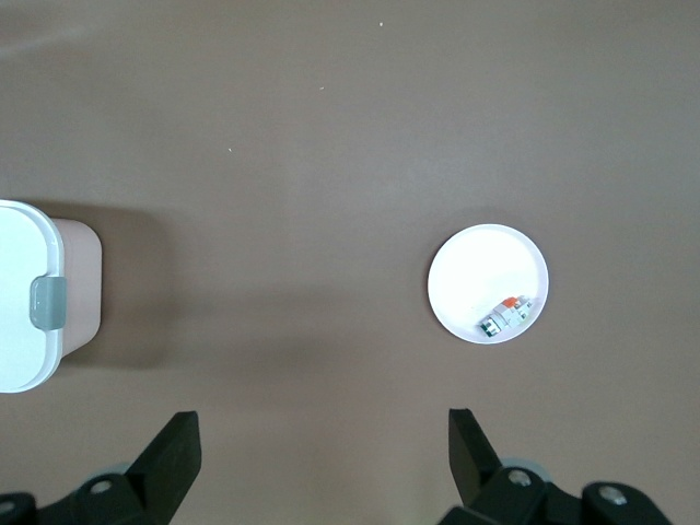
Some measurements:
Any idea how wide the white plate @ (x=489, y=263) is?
around 183mm
